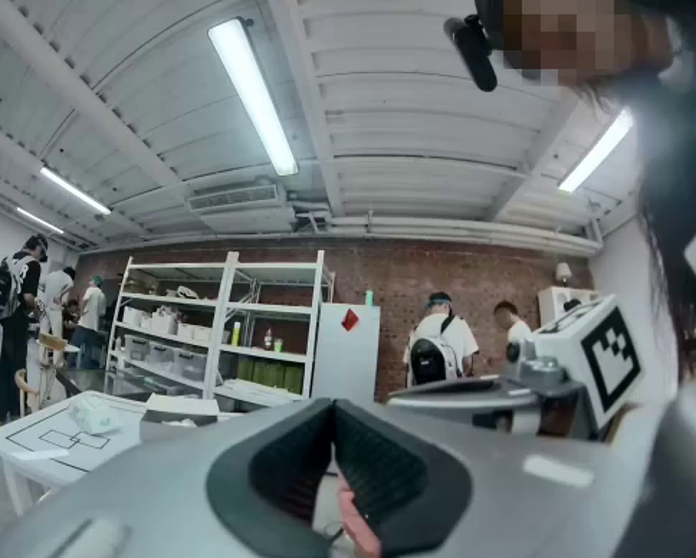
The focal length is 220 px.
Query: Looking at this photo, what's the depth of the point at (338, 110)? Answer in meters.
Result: Around 1.562 m.
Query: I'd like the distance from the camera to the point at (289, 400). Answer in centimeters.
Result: 170.9 cm from the camera.
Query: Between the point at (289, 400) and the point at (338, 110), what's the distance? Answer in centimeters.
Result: 252.6 cm or so.
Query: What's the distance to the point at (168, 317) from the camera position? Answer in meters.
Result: Roughly 2.063 m from the viewpoint.
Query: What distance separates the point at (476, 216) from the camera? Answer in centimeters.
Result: It's 276.4 cm away.
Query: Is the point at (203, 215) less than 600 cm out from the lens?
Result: Yes.
